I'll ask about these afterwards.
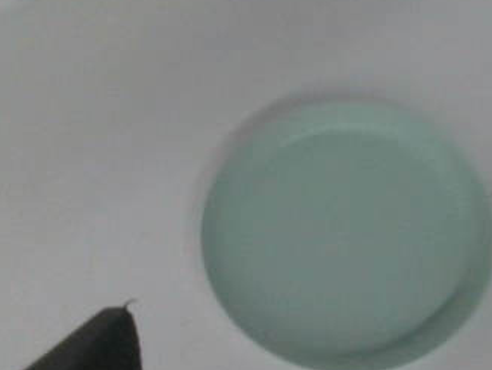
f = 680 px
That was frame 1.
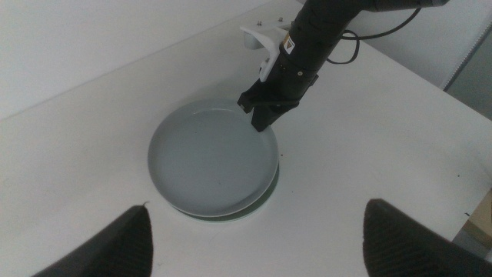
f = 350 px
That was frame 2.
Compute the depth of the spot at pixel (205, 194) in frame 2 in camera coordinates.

0.506 metres

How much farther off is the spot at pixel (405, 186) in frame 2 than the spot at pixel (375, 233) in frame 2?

0.433 metres

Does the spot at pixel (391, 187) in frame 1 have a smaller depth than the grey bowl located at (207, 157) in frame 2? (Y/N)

Y

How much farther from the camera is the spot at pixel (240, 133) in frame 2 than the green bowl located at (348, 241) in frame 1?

0.134 metres

